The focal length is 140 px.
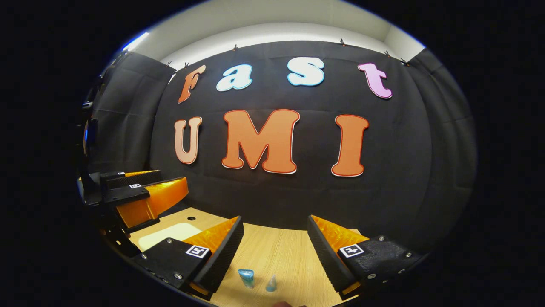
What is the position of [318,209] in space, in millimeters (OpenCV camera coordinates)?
(207, 283, 585)

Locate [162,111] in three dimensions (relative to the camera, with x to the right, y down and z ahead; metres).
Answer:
(-0.950, -0.435, 0.808)

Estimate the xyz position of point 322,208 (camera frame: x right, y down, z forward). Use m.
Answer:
(0.228, 0.275, 0.579)

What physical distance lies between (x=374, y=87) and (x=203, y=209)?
4.220ft

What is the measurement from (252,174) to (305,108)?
41.1 centimetres

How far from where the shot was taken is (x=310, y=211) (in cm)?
59.5

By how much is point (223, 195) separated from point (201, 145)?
0.330m

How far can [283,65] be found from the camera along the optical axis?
583 millimetres

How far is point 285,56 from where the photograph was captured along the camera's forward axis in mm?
580

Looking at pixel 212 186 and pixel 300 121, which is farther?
pixel 212 186

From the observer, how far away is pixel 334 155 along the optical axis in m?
0.543

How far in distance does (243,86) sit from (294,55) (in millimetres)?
363

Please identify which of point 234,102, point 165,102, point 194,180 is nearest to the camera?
point 234,102

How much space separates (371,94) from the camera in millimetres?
489

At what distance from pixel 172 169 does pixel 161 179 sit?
0.695 ft

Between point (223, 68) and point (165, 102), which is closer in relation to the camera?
point (223, 68)

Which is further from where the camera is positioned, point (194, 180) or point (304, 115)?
point (194, 180)

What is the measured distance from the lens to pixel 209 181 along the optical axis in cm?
69.0

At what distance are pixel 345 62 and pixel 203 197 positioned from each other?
121.2 cm

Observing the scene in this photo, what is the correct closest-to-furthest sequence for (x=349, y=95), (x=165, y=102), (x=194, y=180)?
1. (x=349, y=95)
2. (x=194, y=180)
3. (x=165, y=102)

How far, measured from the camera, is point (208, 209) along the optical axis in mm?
737

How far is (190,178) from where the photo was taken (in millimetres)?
718

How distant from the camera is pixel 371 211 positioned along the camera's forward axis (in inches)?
20.60
